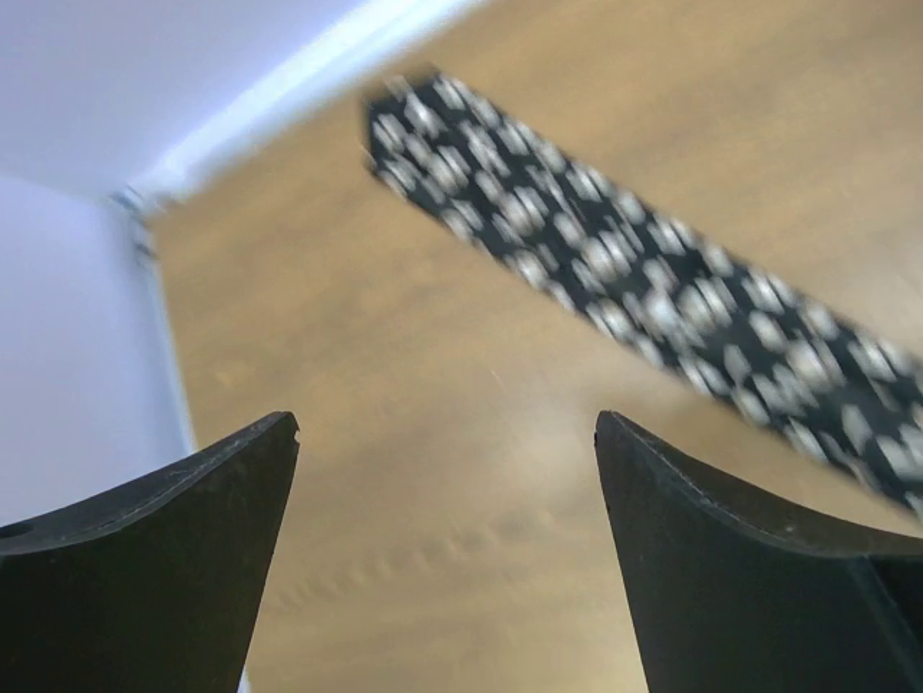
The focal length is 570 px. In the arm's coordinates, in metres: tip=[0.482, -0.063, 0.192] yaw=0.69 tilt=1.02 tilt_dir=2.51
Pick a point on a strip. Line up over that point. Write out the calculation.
Strip: at (707, 316)
Going straight down, the gripper lands at: (573, 416)
Error right in the picture ≈ 0.069 m
Error up in the picture ≈ 0.049 m
Picture right, in the arm's axes = (cos(yaw), sin(yaw)) = (cos(0.69), sin(0.69)) = (0.771, 0.637)
Picture up, in the arm's axes = (-sin(yaw), cos(yaw)) = (-0.637, 0.771)
Move = error right × picture right + error up × picture up = 0.069 × (0.771, 0.637) + 0.049 × (-0.637, 0.771) = (0.022, 0.082) m
New position = tip + move = (0.482, -0.063) + (0.022, 0.082) = (0.504, 0.019) m
Distance to move = √(0.022² + 0.082²) = 0.085 m
Lined up before moving (within 0.02 m)? 0.085 ≥ 0.02, so no
